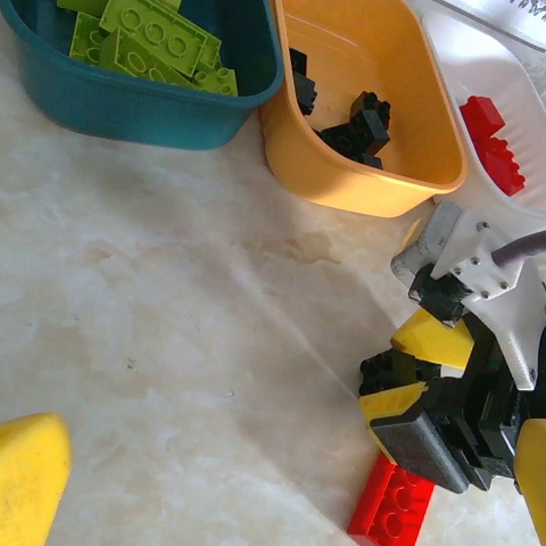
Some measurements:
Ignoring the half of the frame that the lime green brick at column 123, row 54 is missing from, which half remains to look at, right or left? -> left
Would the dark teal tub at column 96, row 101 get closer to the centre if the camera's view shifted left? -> yes
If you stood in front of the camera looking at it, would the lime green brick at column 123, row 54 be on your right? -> yes
